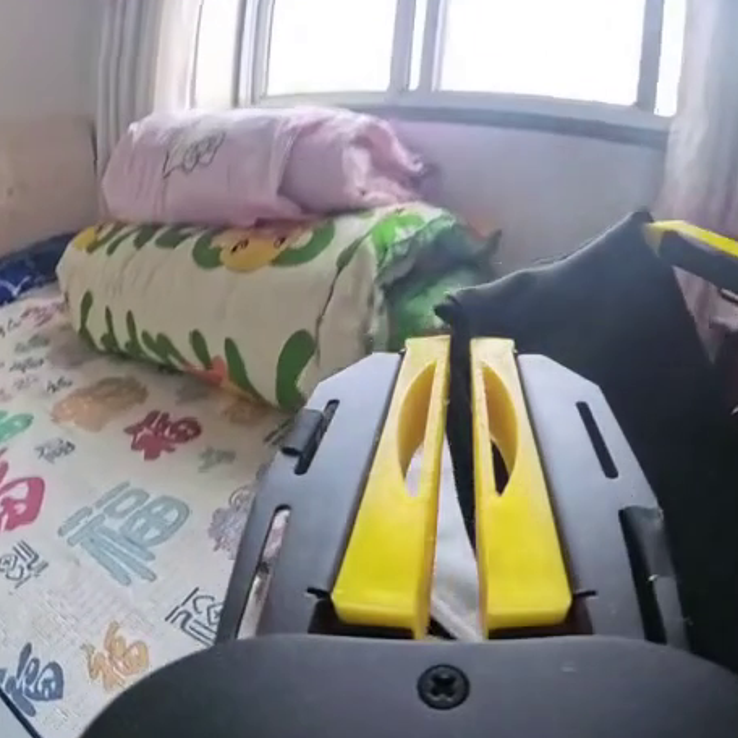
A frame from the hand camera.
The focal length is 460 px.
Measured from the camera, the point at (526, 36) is 69.1 in away.
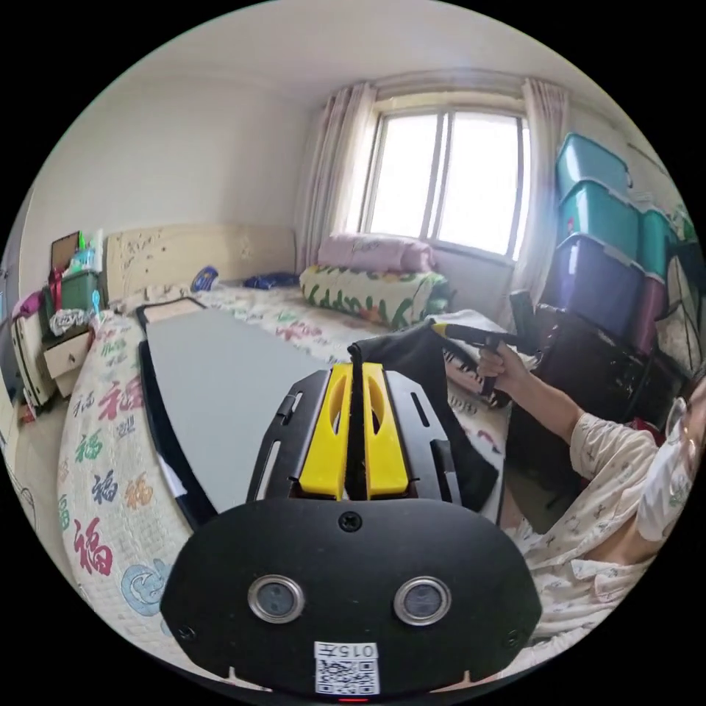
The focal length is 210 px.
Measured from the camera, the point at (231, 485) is 18.0 in away.
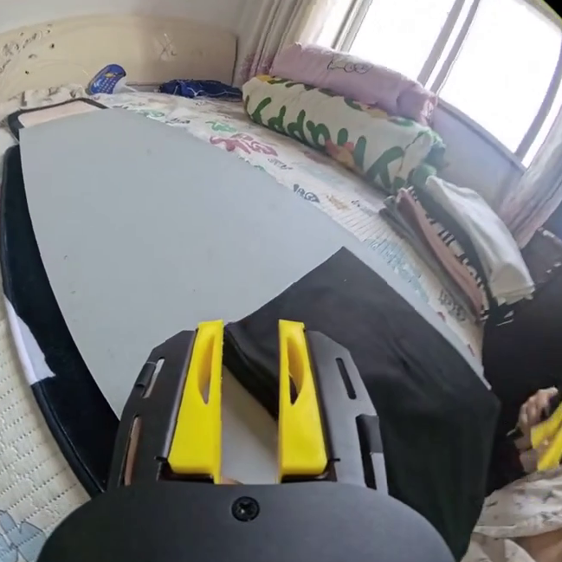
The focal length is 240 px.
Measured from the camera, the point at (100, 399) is 9.5 in away.
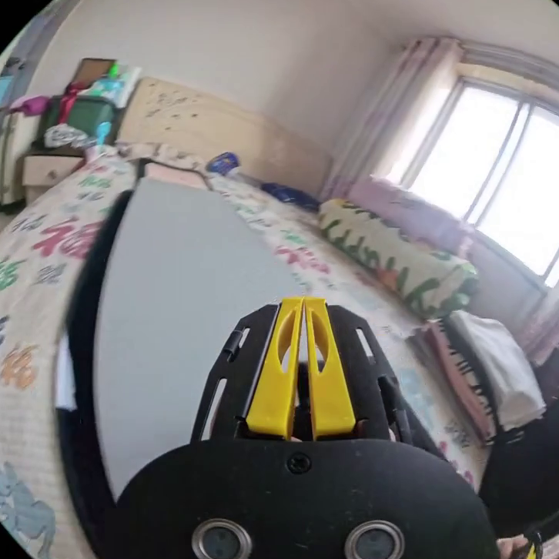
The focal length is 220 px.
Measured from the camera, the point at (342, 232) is 79.3 in away.
